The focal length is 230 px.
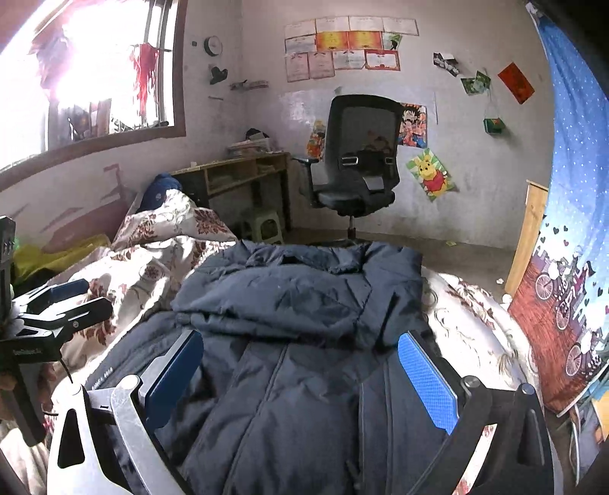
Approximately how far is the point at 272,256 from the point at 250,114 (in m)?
1.766

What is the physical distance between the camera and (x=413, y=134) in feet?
4.716

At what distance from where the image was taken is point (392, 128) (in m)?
0.957

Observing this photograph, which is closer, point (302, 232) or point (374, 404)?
point (374, 404)

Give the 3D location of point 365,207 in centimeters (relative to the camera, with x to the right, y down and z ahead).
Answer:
(31.5, -27.8, 110.0)

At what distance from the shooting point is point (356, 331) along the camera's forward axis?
1.098ft

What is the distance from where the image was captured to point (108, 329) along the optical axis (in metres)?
0.332

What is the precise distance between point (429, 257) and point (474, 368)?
1492 mm

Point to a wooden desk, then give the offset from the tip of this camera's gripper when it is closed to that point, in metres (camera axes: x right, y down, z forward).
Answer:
(244, 171), offset (-0.341, -0.588, 1.167)

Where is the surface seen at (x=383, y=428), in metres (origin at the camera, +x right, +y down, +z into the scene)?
(0.100, 0.198, 0.218)

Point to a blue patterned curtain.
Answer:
(571, 229)

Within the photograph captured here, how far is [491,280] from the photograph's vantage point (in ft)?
3.993

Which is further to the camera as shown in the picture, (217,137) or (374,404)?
(217,137)

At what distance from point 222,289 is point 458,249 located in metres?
1.883

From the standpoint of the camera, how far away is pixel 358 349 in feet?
1.092

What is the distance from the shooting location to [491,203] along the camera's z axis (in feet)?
4.678

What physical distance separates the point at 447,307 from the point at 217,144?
1.718 m

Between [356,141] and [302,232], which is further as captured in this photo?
[302,232]

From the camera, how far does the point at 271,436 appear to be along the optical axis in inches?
8.49
